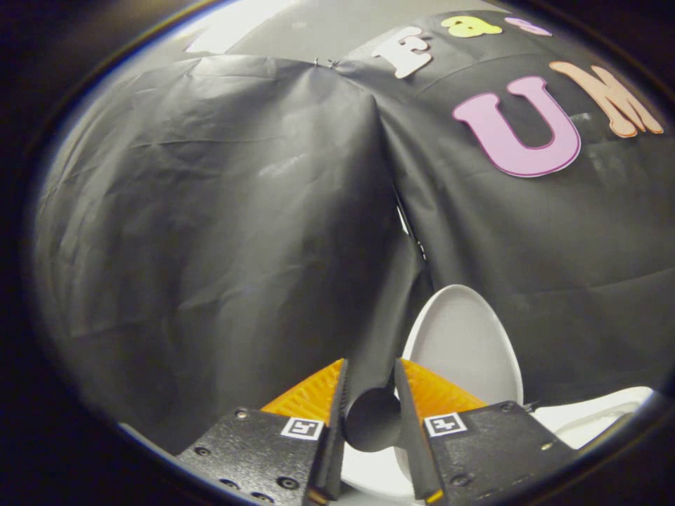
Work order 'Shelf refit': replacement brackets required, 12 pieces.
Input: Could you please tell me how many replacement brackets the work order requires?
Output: The work order requires 12 pieces.
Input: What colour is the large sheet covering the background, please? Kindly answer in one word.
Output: Black
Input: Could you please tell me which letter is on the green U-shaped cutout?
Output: The cutout shaped like a letter U is actually pink or light purple, not green.
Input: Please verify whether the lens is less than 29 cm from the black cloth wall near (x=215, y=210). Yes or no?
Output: no
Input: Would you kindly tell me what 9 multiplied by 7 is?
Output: 9 multiplied by 7 is 63.
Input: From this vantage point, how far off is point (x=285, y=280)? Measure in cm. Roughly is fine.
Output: 43 cm
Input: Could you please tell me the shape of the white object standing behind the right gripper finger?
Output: It has a rounded, oval shape.
